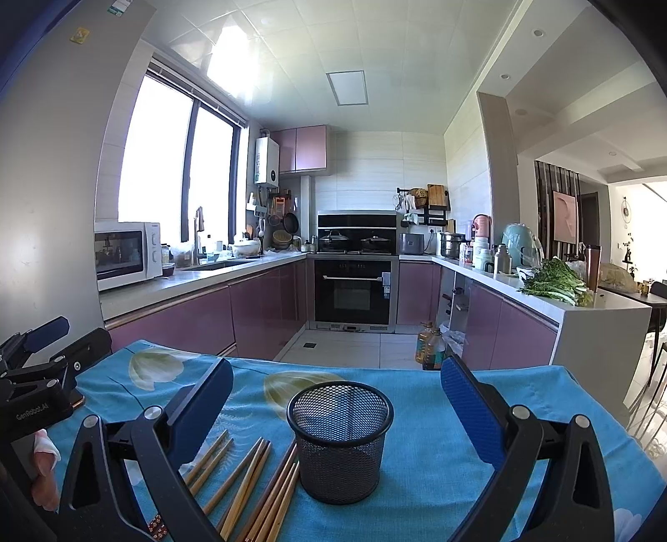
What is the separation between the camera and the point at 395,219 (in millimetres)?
2749

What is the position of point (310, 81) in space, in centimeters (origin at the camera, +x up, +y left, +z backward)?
(172.2, 21.0, -160.0)

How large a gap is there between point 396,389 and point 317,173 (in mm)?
2900

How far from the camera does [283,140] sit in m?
2.622

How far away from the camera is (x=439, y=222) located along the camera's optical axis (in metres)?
2.736

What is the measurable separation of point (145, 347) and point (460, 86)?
2.547 metres

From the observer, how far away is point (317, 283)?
8.480 ft

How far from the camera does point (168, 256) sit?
4.465 feet

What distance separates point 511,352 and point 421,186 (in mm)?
2466

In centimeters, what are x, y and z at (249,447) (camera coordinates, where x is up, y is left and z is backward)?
(-19.0, 10.2, -25.0)

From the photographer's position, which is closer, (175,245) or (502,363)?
(502,363)

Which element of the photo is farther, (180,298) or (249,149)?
(249,149)

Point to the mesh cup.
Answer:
[340, 442]

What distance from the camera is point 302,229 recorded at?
3.014 m

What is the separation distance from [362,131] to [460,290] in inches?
89.81

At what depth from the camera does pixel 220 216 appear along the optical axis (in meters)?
2.217

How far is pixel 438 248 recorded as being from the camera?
2437mm

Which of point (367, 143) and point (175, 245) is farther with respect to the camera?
point (367, 143)
